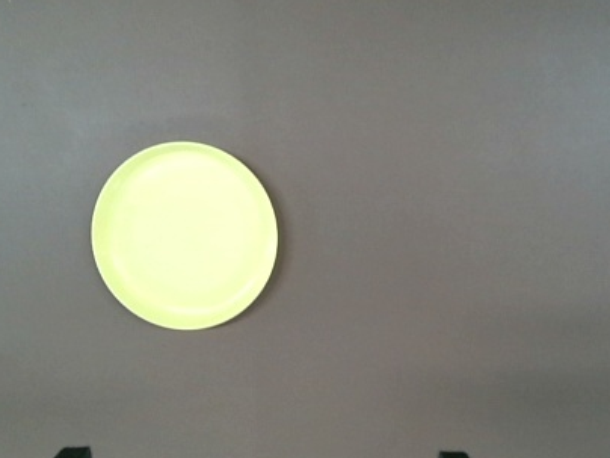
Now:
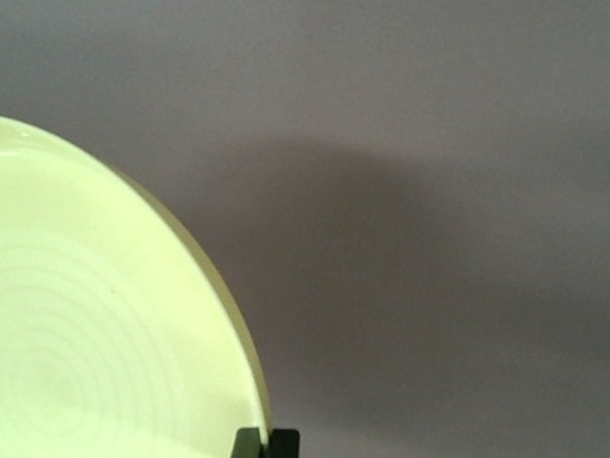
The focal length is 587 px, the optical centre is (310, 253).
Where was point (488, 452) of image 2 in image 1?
[417, 342]
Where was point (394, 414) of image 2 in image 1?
[352, 332]
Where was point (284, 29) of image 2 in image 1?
[238, 109]
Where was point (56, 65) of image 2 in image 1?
[104, 156]
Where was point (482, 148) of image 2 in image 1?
[359, 150]
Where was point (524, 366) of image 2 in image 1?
[420, 274]
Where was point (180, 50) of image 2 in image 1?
[180, 132]
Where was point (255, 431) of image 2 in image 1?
on the gripper
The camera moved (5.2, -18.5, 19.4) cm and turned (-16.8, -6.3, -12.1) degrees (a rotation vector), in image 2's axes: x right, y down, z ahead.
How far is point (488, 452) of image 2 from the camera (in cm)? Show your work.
In image 1: (417, 342)
Lens distortion: small
Corrected for the turn = (417, 342) rotated by (16.8, 6.3, 12.1) degrees = (481, 198)
Disparity in y = 198 - 452 = -254 px
Pixels from centre = 198 - 253 = -55 px
Depth = (focal length × move down - pixels from centre × move ahead) / disparity = (587 × (-18.5) - (-55) × 19.4) / (-254) = (-10859.5 - (-1067)) / (-254) = -9792.5 / (-254) = 38.6 cm
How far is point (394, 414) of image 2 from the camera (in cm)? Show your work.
In image 1: (352, 332)
Lens distortion: small
Corrected for the turn = (352, 332) rotated by (16.8, 6.3, 12.1) degrees = (418, 174)
Disparity in y = 174 - 414 = -240 px
Pixels from centre = 174 - 253 = -79 px
Depth = (focal length × move down - pixels from centre × move ahead) / disparity = (587 × (-18.5) - (-79) × 19.4) / (-240) = (-10859.5 - (-1532.6)) / (-240) = -9326.9 / (-240) = 38.9 cm
